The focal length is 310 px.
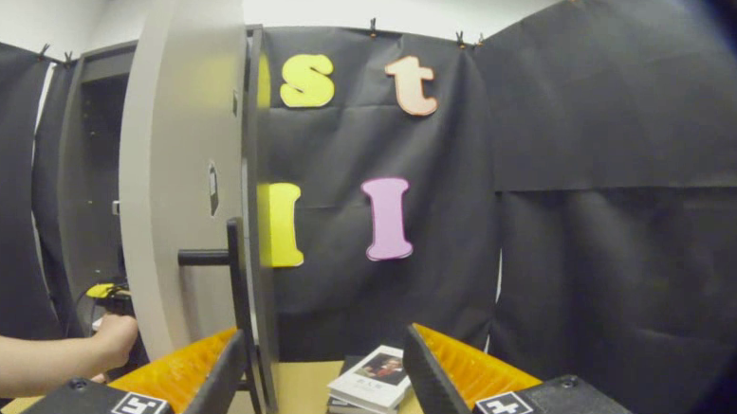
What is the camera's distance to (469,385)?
0.284ft

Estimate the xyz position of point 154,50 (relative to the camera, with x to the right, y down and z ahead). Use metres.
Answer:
(-0.094, -0.084, 0.095)

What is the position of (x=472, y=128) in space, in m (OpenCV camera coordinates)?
(0.349, -0.289, 0.925)

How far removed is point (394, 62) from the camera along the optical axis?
0.904 m

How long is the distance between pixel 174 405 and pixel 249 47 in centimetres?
52.7

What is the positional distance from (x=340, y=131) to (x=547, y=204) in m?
0.647

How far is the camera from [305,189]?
2.714 feet

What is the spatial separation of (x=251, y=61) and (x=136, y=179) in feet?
1.334

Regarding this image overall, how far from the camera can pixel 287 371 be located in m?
0.645

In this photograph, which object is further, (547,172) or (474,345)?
(474,345)

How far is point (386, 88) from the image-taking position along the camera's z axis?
893 mm

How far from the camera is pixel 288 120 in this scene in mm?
834

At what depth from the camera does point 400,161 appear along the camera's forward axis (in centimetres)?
88.2

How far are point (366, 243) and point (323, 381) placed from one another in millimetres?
438

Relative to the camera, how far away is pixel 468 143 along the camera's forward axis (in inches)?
36.19

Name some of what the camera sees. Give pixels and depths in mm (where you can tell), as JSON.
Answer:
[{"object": "dark bar handle", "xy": [220, 258], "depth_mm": 138}, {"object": "open cabinet door", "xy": [177, 180]}, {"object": "bare forearm", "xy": [45, 362]}]

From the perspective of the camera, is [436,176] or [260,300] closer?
[260,300]

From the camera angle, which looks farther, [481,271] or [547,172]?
[481,271]
